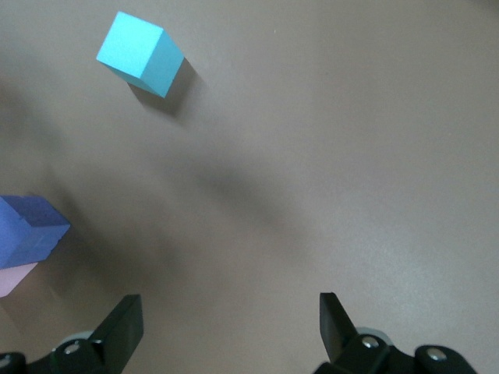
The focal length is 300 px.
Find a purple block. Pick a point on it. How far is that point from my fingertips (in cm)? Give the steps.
Where the fingertips would meet: pixel (231, 297), depth ≈ 16.4 cm
Purple block: pixel (27, 229), depth ≈ 32.7 cm
Ahead = object depth − fingertip depth = 32.7 − 16.4 = 16.3 cm
Right of the fingertips ≈ -23.4 cm
Down from the fingertips ≈ -1.5 cm
Distance = √(ahead² + right² + down²) = √(16.3² + (-23.4)² + (-1.5)²) = 28.6 cm
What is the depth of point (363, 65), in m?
0.338
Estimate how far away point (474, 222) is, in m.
0.308
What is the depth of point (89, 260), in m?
0.375
